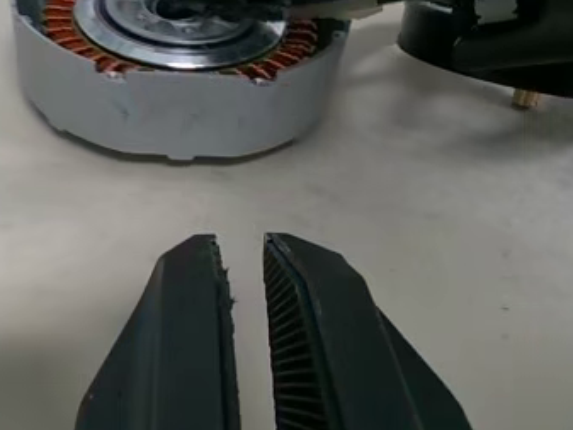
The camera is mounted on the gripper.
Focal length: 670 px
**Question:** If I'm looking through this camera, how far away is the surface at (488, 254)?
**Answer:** approx. 6.6 inches

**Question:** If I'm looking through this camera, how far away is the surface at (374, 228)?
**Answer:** approx. 6.6 inches

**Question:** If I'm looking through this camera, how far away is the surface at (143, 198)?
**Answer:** approx. 6.3 inches

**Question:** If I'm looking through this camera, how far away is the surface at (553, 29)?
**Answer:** approx. 5.9 inches

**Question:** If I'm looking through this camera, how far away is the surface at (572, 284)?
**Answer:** approx. 6.5 inches

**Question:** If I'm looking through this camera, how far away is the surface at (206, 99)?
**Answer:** approx. 6.1 inches

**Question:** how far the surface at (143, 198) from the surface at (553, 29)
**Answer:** approx. 3.8 inches

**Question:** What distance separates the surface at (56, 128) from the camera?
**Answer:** approx. 6.6 inches

